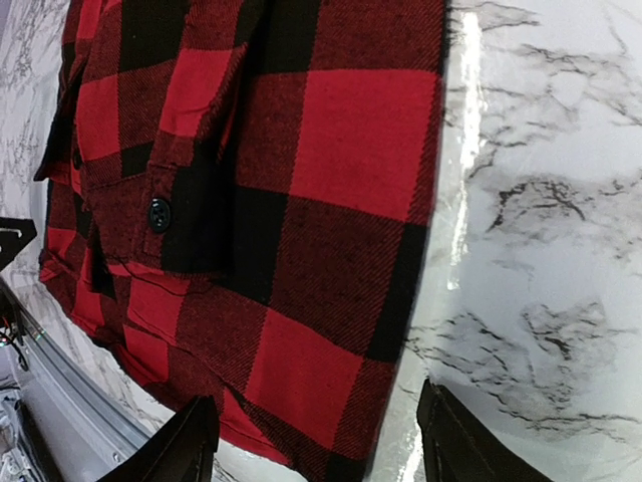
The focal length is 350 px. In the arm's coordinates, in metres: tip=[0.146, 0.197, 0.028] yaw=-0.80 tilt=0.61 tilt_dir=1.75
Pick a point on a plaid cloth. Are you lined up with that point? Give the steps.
Plaid cloth: pixel (279, 121)
Spot straight below the gripper: (333, 396)
Gap right in the image ≈ -0.020 m
Gap up in the image ≈ 0.087 m
Image right, in the arm's axes = (cos(yaw), sin(yaw)) = (cos(-0.80), sin(-0.80)) = (0.697, -0.717)
Image up, in the arm's axes = (-sin(yaw), cos(yaw)) = (0.717, 0.697)
Move = gap right × image right + gap up × image up = -0.020 × (0.697, -0.717) + 0.087 × (0.717, 0.697) = (0.048, 0.075) m
New position = tip + move = (0.146, 0.197) + (0.048, 0.075) = (0.194, 0.272) m
Distance to move = √(0.048² + 0.075²) = 0.089 m
Lined up (within 0.02 m)? 0.089 ≥ 0.02, so no
